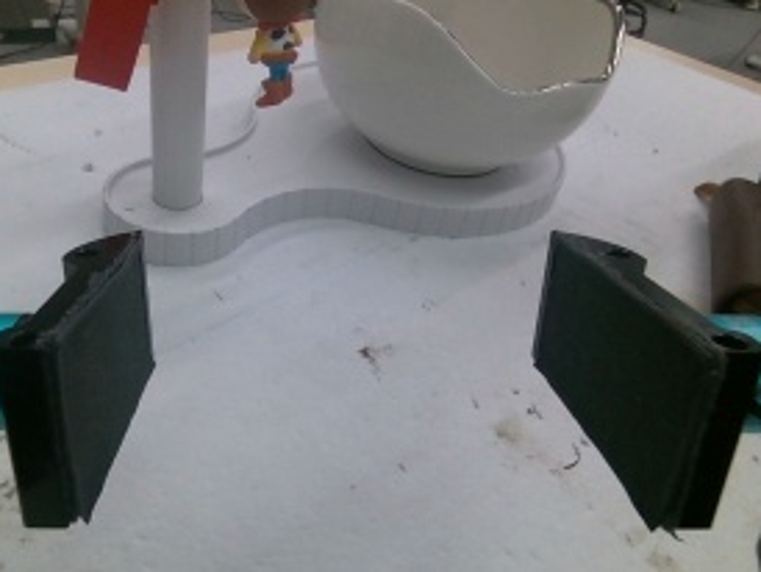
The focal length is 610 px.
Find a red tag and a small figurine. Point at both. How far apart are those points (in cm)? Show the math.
Red tag: pixel (123, 9), depth ≈ 16.9 cm
Small figurine: pixel (273, 59), depth ≈ 18.5 cm
Difference in the image plane ≈ 4.3 cm
Depth difference = 18.5 − 16.9 = 1.6 cm
Distance = √(difference in the image plane² + depth difference²) = √(4.3² + 1.6²) = 4.6 cm
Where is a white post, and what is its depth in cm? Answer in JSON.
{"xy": [179, 87], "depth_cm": 20.9}
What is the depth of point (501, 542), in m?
0.163
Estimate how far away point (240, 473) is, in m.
0.169
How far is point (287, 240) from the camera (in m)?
0.254
